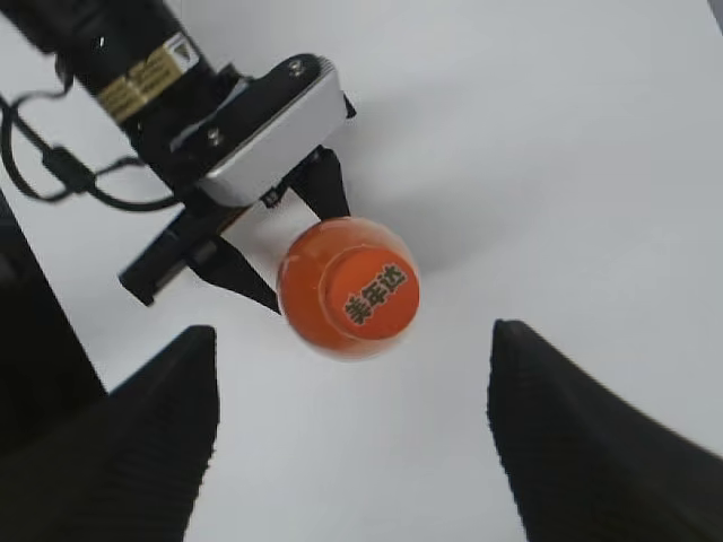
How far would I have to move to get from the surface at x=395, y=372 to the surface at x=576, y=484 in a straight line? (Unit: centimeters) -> Around 33.7 centimeters.
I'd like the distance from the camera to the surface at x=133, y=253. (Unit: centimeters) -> 39.7 centimeters from the camera.
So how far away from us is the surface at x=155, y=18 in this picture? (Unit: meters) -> It's 0.261 meters away.
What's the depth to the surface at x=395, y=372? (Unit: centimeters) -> 41.2 centimeters.
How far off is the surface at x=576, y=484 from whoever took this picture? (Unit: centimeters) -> The depth is 8.0 centimeters.
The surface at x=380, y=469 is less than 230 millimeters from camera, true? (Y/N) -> N
